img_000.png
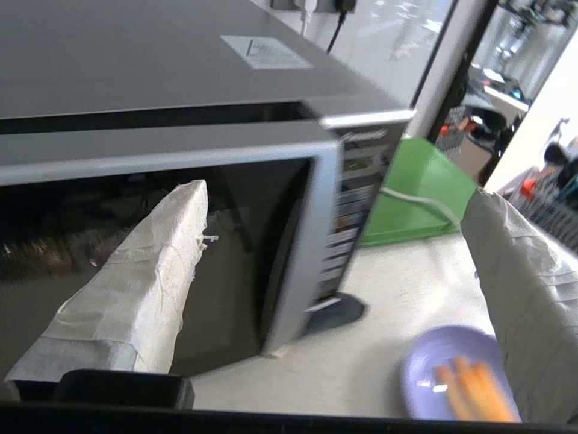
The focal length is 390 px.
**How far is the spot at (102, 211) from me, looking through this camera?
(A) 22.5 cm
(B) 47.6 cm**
(A) 22.5 cm

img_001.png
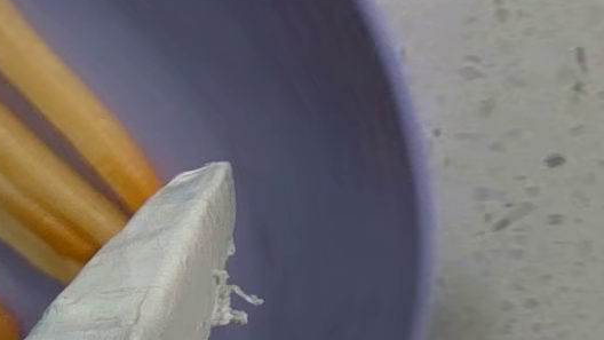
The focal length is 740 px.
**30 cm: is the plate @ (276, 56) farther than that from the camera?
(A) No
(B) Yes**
(A) No

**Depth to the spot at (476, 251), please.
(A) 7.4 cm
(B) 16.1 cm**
(B) 16.1 cm

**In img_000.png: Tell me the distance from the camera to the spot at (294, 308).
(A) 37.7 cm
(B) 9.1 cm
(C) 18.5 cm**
(A) 37.7 cm

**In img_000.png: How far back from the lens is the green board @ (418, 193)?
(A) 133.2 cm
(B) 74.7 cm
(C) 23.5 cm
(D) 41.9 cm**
(B) 74.7 cm

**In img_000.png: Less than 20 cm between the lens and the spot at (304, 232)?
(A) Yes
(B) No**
(B) No

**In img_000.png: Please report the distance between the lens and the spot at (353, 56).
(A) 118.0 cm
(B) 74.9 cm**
(B) 74.9 cm

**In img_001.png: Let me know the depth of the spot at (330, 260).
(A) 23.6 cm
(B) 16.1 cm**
(B) 16.1 cm

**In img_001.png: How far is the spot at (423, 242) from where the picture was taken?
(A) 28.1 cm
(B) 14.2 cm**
(B) 14.2 cm

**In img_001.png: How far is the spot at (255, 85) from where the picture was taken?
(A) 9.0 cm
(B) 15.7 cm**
(B) 15.7 cm

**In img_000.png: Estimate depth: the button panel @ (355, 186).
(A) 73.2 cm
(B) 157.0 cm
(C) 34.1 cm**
(C) 34.1 cm

